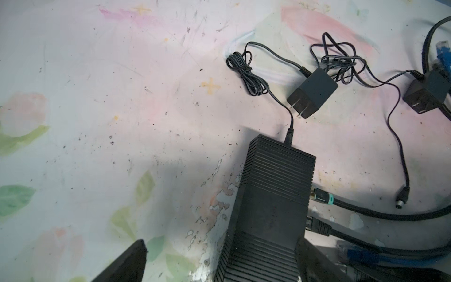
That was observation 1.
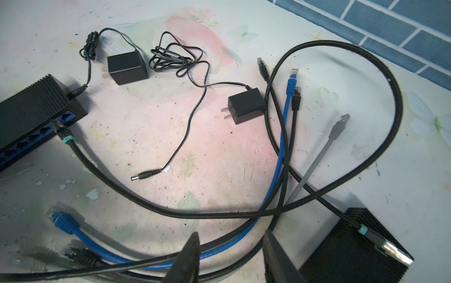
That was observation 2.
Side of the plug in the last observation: left.
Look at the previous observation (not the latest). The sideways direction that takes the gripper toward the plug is right.
